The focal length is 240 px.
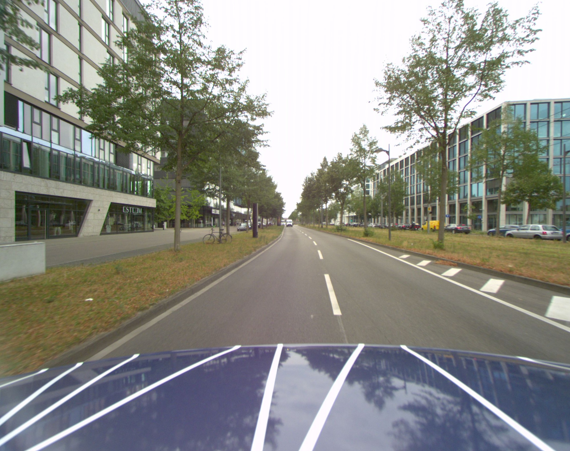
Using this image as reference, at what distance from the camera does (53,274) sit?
7.14 metres

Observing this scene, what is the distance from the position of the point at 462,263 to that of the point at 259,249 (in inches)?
352

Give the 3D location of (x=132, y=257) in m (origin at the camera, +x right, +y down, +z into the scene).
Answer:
(-7.08, 1.49, 11.03)

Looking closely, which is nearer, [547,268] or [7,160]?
[547,268]

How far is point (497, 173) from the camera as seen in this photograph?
2036 cm

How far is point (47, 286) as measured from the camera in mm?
5744

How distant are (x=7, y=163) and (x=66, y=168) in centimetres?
365

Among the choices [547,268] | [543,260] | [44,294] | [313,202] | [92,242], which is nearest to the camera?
[44,294]

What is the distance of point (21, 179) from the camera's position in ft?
52.5

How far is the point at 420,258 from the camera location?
984cm

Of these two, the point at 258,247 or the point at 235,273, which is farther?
the point at 258,247

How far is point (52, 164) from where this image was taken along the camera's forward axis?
18.3 metres

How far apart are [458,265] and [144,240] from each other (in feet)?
69.9

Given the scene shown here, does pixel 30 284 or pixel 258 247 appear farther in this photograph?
pixel 258 247

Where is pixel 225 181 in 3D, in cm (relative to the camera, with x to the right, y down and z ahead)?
(-498, -365, 1978)

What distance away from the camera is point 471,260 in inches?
335

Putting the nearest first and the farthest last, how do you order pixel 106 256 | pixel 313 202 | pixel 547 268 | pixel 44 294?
1. pixel 44 294
2. pixel 547 268
3. pixel 106 256
4. pixel 313 202

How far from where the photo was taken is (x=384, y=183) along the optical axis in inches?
1583

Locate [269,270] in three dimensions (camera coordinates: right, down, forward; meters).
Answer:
(-0.57, 1.57, 8.31)

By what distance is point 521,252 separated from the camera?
11364mm

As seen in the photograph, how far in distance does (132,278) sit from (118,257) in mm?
5889

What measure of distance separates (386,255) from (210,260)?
7.78 meters

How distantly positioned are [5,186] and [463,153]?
74.7 meters
